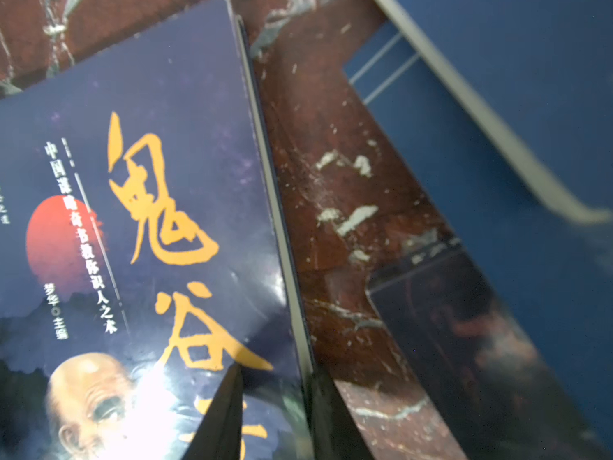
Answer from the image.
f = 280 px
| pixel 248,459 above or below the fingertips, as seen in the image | below |
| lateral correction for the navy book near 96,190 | left |
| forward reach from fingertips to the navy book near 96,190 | 2.0 centimeters |
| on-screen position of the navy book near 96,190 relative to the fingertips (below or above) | above |
